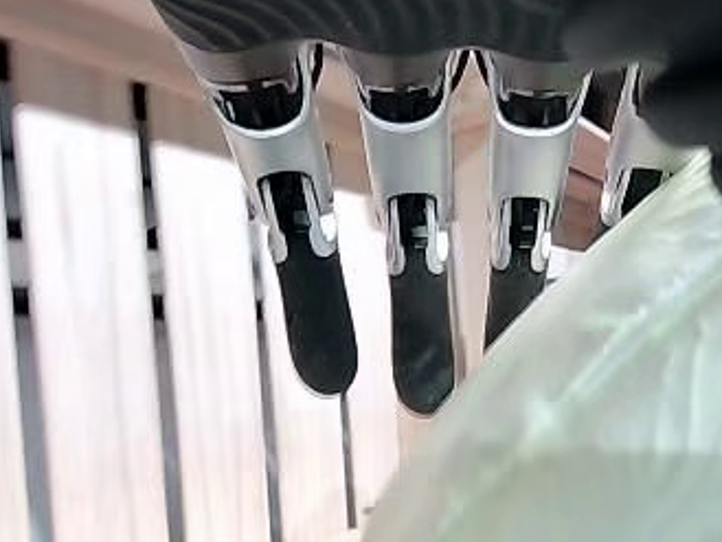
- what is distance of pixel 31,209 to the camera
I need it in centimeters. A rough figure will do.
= 42
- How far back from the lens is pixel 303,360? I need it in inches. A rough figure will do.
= 6
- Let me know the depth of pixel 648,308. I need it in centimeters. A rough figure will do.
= 10
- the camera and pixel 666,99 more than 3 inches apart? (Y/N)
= N
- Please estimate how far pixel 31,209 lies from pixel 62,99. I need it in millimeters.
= 69
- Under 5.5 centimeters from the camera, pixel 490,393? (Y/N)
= N
